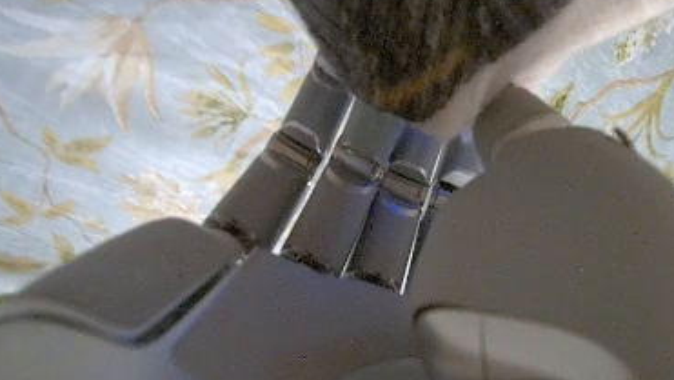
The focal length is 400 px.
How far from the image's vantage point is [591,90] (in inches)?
17.66

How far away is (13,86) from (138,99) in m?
0.093

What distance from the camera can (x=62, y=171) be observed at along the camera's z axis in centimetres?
43.5

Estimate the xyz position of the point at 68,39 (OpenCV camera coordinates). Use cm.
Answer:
(-21.7, -11.6, 37.4)

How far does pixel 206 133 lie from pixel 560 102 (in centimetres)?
40.1

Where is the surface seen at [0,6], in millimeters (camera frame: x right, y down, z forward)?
(-255, -132, 359)

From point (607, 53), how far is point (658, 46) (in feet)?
0.235

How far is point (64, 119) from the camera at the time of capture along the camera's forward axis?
40.9 centimetres

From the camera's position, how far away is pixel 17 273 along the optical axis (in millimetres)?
489

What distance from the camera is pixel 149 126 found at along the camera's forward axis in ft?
1.376

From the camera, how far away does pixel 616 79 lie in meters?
0.445

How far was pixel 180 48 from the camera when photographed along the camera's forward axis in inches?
15.14

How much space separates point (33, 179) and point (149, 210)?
99mm

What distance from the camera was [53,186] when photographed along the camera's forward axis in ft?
1.450

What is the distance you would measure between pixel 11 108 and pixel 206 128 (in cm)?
15.3

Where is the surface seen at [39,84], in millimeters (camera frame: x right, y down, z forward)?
(-250, -84, 392)

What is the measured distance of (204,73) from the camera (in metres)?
0.398
